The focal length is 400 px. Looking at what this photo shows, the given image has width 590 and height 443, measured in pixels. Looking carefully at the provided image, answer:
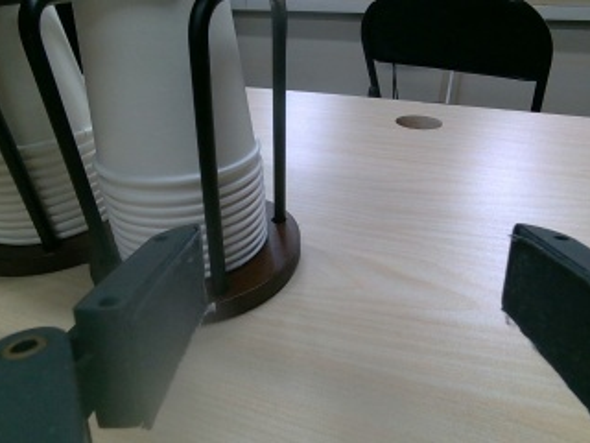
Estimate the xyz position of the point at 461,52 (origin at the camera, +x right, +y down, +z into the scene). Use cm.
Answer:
(37.8, -38.2, 87.9)

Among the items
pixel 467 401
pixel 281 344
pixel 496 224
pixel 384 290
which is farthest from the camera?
pixel 496 224

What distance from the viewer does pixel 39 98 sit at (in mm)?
196

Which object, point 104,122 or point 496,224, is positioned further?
point 496,224

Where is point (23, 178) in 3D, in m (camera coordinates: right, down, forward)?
(-0.128, -0.021, 0.196)

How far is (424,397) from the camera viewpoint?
146mm

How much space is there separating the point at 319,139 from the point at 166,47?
0.246 m

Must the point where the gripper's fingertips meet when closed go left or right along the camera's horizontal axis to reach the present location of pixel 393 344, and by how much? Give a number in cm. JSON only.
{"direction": "right", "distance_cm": 2.6}

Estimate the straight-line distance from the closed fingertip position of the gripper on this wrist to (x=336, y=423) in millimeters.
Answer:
70

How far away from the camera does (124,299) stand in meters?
0.068

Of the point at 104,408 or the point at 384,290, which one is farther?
the point at 384,290

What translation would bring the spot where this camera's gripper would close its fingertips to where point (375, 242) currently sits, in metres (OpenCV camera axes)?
(0.031, 0.006, 0.120)

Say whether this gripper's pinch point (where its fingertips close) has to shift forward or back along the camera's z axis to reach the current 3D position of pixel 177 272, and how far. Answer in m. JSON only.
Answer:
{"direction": "back", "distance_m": 0.026}

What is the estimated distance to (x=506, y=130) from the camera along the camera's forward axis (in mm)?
394

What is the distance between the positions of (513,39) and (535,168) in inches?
24.91

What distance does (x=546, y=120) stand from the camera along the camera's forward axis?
419mm

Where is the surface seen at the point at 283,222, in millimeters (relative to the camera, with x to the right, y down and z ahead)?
(-6, 0, 228)

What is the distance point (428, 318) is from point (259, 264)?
0.274 ft

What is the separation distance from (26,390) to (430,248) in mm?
206

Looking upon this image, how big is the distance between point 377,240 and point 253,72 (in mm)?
1583

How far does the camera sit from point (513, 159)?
0.330m

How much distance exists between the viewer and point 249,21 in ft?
5.156

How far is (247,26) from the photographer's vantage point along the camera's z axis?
5.200 feet

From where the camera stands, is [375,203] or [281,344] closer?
[281,344]

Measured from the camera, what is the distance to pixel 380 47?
3.263 feet

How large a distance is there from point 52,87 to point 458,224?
221 millimetres

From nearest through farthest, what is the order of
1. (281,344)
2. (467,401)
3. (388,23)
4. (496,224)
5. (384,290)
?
(467,401)
(281,344)
(384,290)
(496,224)
(388,23)
